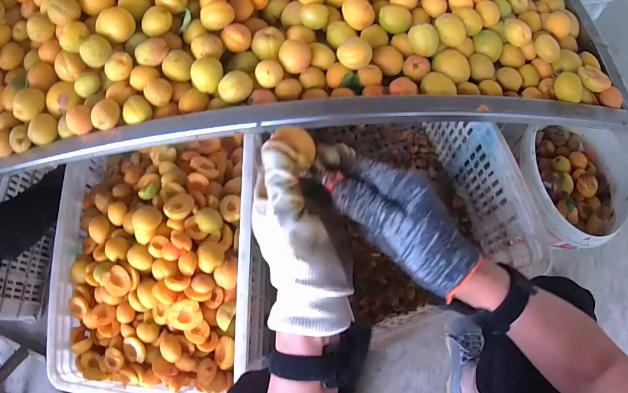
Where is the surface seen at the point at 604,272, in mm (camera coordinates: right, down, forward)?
(717, 151, 724)

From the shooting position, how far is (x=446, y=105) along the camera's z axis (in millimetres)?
405

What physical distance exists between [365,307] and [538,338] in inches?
18.49

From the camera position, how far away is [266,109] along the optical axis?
40.8cm

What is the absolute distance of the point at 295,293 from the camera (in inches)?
10.64

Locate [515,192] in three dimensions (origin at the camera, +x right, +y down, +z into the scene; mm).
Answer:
(334, -15, 573)

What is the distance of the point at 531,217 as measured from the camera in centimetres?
54.6

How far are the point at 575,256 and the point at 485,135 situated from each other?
1.396 feet

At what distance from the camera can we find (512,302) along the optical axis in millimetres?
267

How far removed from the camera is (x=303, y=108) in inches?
15.96

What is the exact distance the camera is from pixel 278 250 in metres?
0.28

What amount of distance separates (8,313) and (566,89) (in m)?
1.12

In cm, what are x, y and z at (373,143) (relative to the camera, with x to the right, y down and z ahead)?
(13.5, -12.1, 85.5)

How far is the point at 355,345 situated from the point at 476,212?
0.51 meters

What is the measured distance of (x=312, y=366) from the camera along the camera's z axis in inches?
10.72

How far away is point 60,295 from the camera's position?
529 millimetres
